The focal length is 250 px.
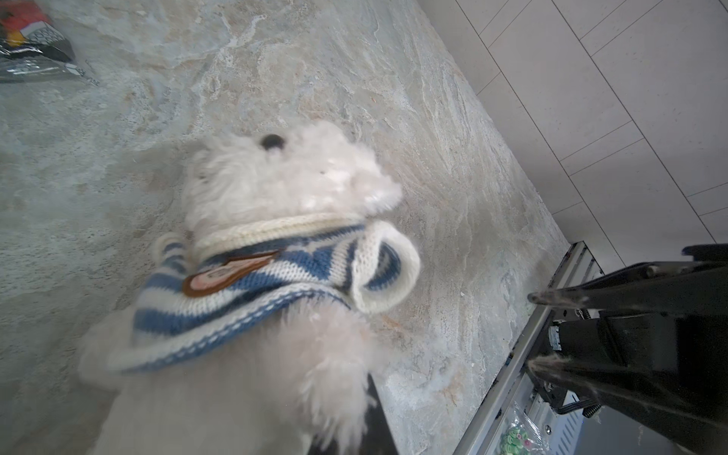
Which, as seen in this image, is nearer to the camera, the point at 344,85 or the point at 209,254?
the point at 209,254

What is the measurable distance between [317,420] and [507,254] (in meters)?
0.461

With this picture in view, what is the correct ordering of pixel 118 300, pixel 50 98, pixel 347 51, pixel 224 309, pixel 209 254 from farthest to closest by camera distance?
1. pixel 347 51
2. pixel 50 98
3. pixel 118 300
4. pixel 209 254
5. pixel 224 309

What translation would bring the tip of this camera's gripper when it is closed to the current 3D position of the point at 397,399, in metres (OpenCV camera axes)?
(0.047, 0.096, 0.161)

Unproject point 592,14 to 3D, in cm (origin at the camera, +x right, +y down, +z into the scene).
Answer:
(44.3, -39.0, 46.9)

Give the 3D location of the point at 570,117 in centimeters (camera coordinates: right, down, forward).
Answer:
(46.3, -24.5, 53.5)

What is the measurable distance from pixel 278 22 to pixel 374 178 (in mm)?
351

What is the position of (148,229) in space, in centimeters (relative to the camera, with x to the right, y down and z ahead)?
(-16.2, -1.0, 20.4)

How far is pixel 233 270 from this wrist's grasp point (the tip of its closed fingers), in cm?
6.2

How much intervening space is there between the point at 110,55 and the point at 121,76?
22 mm

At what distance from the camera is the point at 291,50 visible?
0.350 metres

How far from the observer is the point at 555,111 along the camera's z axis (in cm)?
55.0

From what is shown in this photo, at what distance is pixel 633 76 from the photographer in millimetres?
459

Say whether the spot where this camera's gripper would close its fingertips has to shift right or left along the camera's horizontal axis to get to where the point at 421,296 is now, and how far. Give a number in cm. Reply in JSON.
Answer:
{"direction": "right", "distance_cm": 8.6}

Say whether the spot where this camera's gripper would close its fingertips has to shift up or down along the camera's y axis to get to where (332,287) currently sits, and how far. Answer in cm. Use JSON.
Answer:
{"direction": "up", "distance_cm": 3.3}

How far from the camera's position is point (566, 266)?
516 millimetres

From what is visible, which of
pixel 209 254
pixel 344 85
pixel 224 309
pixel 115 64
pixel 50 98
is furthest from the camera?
pixel 344 85

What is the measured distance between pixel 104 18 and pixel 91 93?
8.8 centimetres

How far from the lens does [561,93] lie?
0.533 m

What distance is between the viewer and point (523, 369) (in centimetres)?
35.4

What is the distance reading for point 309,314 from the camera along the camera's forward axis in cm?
8.9

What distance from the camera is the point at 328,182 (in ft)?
0.442

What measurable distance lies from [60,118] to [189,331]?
239mm

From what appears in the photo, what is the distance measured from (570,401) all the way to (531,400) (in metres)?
0.060

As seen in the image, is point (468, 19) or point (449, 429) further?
point (468, 19)

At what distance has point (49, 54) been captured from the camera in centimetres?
18.8

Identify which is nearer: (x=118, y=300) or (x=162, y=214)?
(x=118, y=300)
